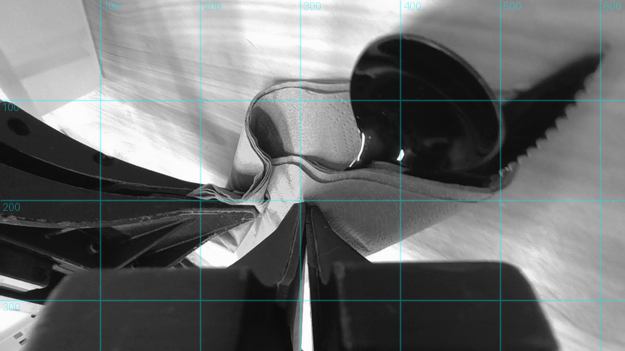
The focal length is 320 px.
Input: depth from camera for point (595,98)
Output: Roughly 6.6 cm.
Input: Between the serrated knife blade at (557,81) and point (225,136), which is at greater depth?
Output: Point (225,136) is further away.
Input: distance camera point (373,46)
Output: The depth is 8.8 cm.
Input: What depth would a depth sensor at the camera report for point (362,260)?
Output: Point (362,260) sits about 8.4 cm away.
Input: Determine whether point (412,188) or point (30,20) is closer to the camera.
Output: Point (412,188) is closer to the camera.
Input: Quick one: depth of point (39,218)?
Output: That's 11.5 cm.
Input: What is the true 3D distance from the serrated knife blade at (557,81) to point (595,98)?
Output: They're about 0.8 cm apart.
